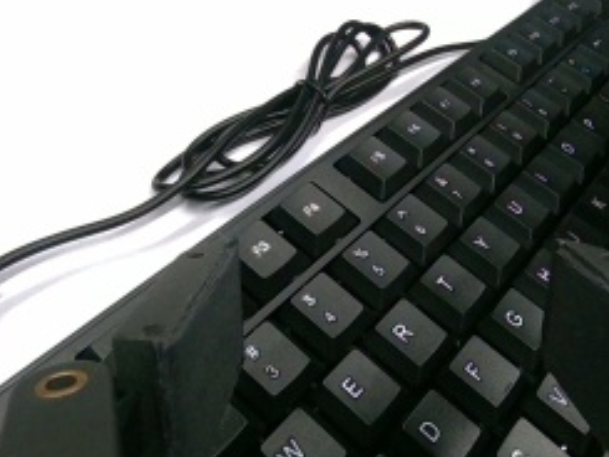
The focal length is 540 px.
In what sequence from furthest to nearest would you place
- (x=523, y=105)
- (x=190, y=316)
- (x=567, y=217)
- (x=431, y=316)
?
(x=523, y=105) > (x=567, y=217) > (x=431, y=316) > (x=190, y=316)

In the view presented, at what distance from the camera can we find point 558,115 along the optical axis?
0.185 meters

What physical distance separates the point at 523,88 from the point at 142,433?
181mm

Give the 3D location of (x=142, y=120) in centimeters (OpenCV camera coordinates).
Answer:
(-5.5, -3.7, 19.3)

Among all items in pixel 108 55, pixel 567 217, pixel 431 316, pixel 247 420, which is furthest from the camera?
pixel 108 55

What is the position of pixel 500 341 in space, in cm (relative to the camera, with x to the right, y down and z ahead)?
(5.0, 2.8, 13.1)

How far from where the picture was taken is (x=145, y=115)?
19.4 centimetres

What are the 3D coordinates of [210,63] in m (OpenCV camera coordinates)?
(-0.036, -0.064, 0.216)

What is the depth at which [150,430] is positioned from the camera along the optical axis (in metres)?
0.069

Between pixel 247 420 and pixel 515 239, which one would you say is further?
pixel 515 239

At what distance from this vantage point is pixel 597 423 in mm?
77

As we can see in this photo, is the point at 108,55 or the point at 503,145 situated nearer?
the point at 503,145

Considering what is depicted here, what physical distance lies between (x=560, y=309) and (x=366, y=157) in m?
0.085

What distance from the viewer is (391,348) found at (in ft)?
0.414

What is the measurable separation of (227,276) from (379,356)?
5.4 centimetres

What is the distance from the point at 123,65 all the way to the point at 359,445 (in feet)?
0.538

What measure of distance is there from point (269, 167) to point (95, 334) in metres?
0.085

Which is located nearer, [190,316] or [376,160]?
[190,316]

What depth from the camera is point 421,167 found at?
0.166 meters

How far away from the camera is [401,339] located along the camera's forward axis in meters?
0.127

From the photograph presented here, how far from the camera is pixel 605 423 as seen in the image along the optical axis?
0.075 meters

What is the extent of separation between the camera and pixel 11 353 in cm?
13.8

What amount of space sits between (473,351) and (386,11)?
18.1 centimetres
